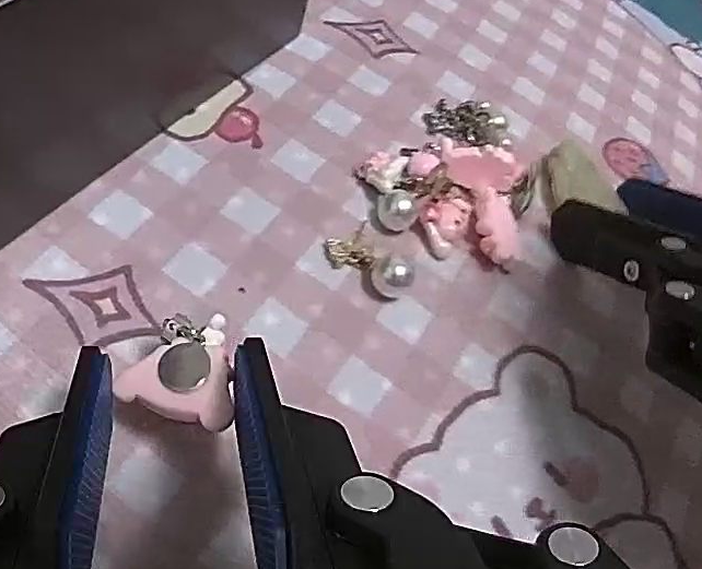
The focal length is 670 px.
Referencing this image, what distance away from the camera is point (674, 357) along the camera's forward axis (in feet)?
0.43

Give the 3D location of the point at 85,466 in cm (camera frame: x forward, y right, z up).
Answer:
(8.7, -3.5, -2.6)

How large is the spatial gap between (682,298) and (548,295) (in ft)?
0.22

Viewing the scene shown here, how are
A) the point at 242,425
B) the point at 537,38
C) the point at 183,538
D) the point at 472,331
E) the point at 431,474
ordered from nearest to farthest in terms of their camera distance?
the point at 242,425
the point at 183,538
the point at 431,474
the point at 472,331
the point at 537,38

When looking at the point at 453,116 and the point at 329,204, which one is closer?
the point at 329,204

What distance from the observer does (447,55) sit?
24.2 cm

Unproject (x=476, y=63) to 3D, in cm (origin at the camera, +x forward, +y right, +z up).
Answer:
(24.4, 5.0, 8.1)

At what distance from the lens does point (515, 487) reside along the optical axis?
158 millimetres

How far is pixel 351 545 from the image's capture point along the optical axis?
79 millimetres

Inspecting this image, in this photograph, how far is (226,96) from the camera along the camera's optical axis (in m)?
0.20

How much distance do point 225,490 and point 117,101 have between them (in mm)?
93

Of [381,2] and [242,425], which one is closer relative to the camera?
[242,425]

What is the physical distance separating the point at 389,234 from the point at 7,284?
3.99 inches

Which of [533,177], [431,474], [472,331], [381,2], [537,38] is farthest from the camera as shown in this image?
[537,38]

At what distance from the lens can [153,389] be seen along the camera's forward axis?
0.13 meters

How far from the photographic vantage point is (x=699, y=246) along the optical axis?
159 mm

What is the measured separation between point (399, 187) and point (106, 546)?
12.1cm

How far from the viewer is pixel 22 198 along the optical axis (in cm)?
14.0

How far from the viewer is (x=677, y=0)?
3.602 feet

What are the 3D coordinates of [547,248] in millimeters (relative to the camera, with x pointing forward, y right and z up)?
(203, 61, 10)

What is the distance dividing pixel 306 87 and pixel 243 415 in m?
0.13

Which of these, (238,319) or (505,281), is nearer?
(238,319)

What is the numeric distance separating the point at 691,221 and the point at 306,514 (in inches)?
6.53
